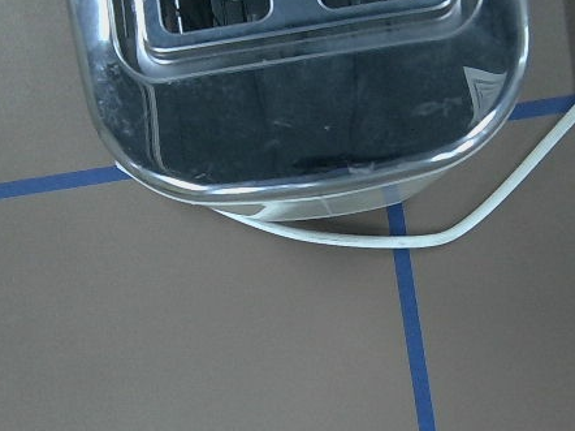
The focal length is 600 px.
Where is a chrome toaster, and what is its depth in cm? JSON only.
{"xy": [294, 50], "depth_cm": 19.7}
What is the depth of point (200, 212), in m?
0.39
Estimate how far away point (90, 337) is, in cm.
38.9
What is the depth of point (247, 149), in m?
0.20
